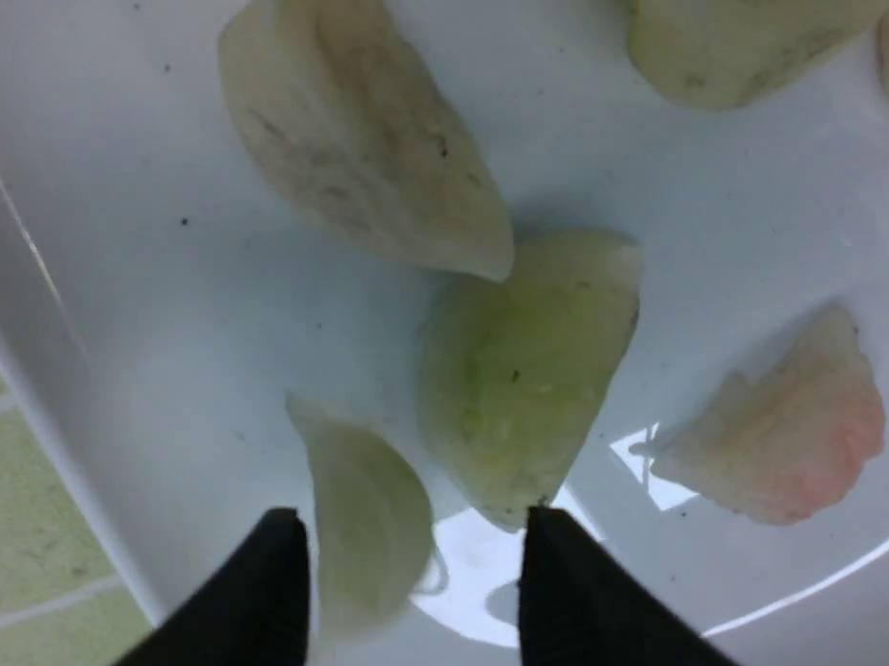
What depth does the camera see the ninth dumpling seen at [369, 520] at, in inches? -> 6.3
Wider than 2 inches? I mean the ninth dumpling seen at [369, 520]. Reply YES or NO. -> NO
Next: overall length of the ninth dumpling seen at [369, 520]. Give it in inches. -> 1.5
